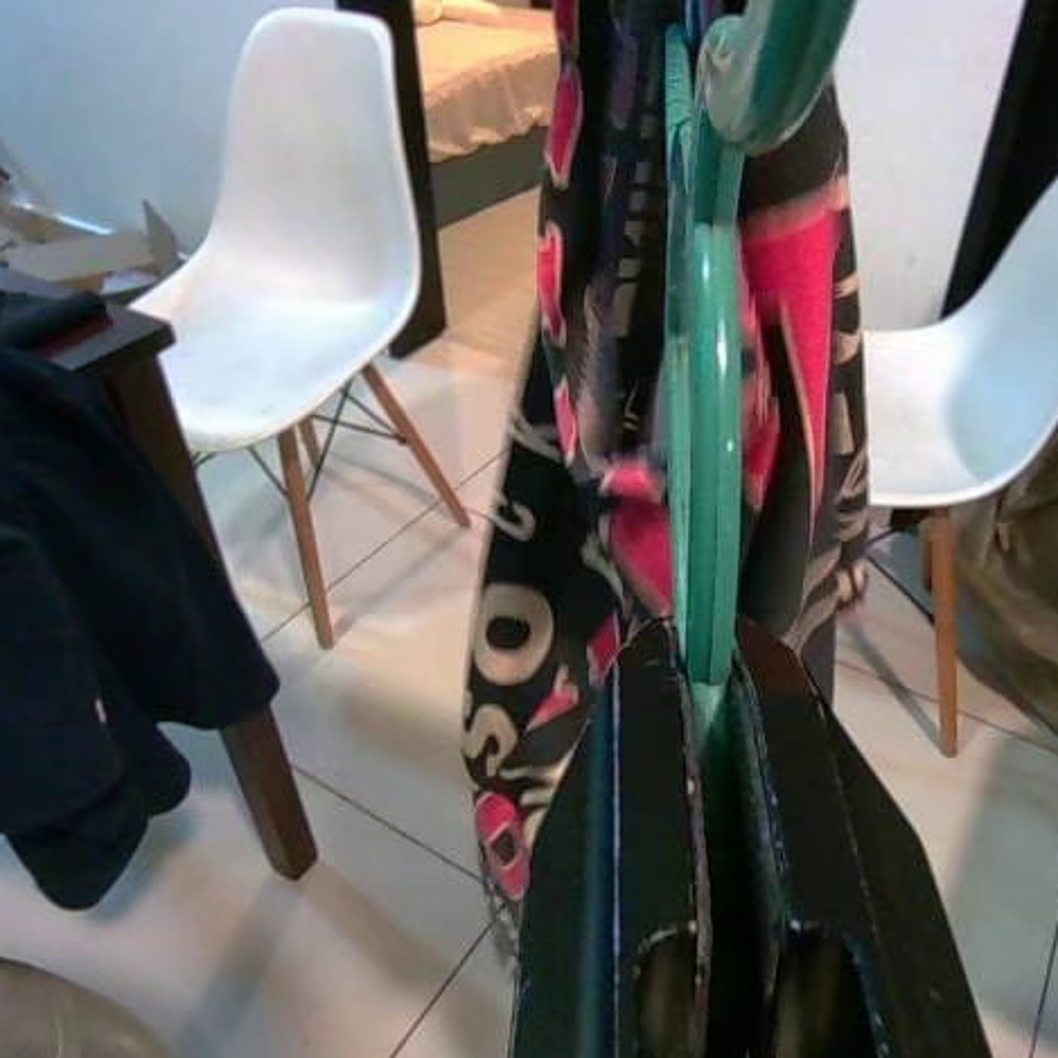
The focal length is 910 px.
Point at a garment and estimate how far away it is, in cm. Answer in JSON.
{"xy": [73, 619], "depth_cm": 57.3}
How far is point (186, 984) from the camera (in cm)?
93.3
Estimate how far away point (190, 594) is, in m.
0.747
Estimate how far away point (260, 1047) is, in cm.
88.7
